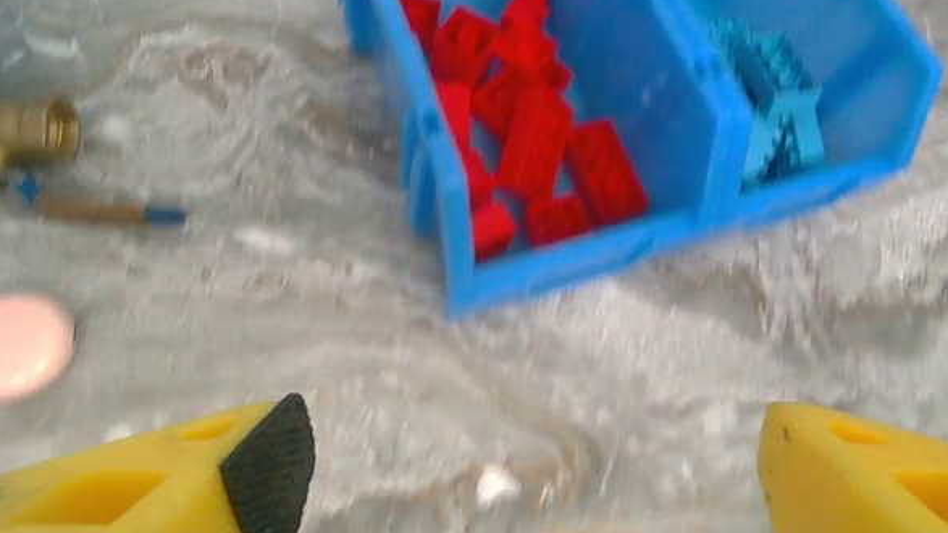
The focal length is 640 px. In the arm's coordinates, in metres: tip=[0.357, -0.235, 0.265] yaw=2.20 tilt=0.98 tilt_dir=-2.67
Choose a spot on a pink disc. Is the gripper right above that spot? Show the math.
Pink disc: at (29, 344)
Spot straight below the gripper: (415, 522)
Gap right in the picture ~ -0.183 m
Gap up in the picture ~ 0.069 m
Picture right, in the arm's axes = (cos(yaw), sin(yaw)) = (cos(2.20), sin(2.20)) = (-0.589, 0.808)
Picture up, in the arm's axes = (-sin(yaw), cos(yaw)) = (-0.808, -0.589)
Move = gap right * picture right + gap up * picture up = -0.183 * (-0.589, 0.808) + 0.069 * (-0.808, -0.589) = (0.052, -0.189) m
New position = tip + move = (0.357, -0.235) + (0.052, -0.189) = (0.409, -0.424) m
Length of the move = sqrt(0.052**2 + (-0.189)**2) = 0.196 m
Lined up (within 0.02 m)? 0.196 >= 0.02, so no
